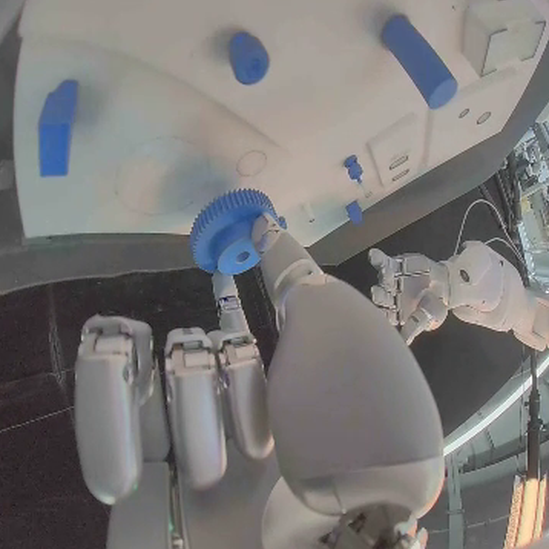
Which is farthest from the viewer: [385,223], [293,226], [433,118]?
[385,223]

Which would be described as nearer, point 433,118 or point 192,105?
point 192,105

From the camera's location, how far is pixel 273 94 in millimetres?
89

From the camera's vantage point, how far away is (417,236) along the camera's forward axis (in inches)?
24.85

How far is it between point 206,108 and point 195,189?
58mm

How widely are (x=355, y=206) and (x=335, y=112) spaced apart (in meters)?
0.182

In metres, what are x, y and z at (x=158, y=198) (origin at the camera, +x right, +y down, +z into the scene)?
(-0.082, -0.045, 0.133)

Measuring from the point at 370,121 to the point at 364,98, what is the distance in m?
0.041

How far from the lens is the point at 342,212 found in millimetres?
302

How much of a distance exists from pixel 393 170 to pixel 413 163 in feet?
0.107

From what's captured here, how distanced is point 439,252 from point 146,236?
83.2 cm

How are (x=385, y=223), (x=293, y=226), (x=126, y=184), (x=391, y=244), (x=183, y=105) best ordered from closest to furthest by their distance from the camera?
(x=183, y=105) < (x=126, y=184) < (x=293, y=226) < (x=385, y=223) < (x=391, y=244)

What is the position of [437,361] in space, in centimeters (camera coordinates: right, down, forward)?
(84.6, 33.7, 81.8)

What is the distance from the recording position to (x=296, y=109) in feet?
0.336

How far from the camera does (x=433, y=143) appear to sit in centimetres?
18.1

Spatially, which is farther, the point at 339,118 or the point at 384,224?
the point at 384,224

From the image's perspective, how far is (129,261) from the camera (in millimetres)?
184

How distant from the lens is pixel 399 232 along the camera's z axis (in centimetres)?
65.9

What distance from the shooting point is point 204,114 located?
9.6 centimetres

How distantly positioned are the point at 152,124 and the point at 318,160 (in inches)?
5.18

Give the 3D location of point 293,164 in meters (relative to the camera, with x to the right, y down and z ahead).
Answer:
(0.015, -0.074, 0.165)

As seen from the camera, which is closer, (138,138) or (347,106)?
(138,138)

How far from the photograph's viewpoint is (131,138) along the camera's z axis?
8.5 cm
